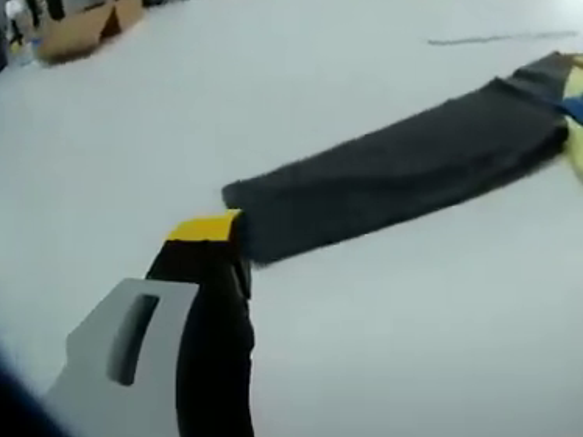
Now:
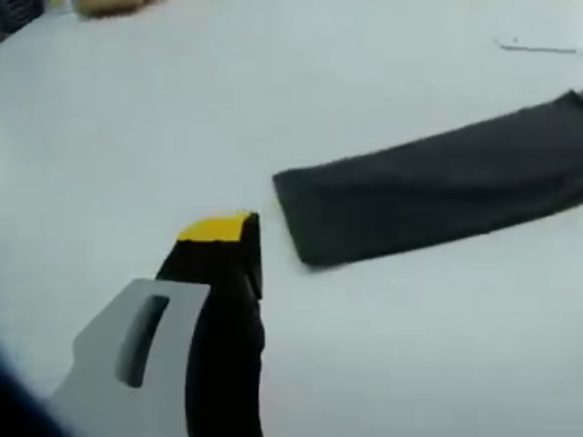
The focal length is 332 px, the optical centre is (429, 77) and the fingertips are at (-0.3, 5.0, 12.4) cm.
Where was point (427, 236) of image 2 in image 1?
[363, 226]
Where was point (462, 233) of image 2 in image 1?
[392, 220]
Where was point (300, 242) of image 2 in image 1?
[255, 243]
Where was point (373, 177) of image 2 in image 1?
[310, 179]
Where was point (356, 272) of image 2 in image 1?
[304, 263]
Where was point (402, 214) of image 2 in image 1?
[340, 208]
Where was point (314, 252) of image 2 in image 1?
[269, 250]
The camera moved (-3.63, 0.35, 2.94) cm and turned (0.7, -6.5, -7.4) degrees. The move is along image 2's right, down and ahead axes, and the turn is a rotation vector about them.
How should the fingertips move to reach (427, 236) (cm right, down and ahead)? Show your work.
Same point in image 1: (363, 226)
Lens distortion: too large to triangulate
Estimated depth ≈ 19.1 cm
Right of the camera ≈ -0.1 cm
Down from the camera ≈ 10.0 cm
From the fingertips = (right, down, depth) - fingertips = (-0.1, 10.0, 19.1) - (-0.3, 5.0, 12.4) = (0.2, 5.0, 6.7) cm
Between the fingers? no
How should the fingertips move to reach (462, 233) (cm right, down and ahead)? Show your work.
Same point in image 1: (392, 220)
Lens distortion: too large to triangulate
Estimated depth ≈ 19.5 cm
Right of the camera ≈ 2.1 cm
Down from the camera ≈ 10.0 cm
From the fingertips = (right, down, depth) - fingertips = (2.1, 10.0, 19.5) - (-0.3, 5.0, 12.4) = (2.4, 5.0, 7.1) cm
Between the fingers? no
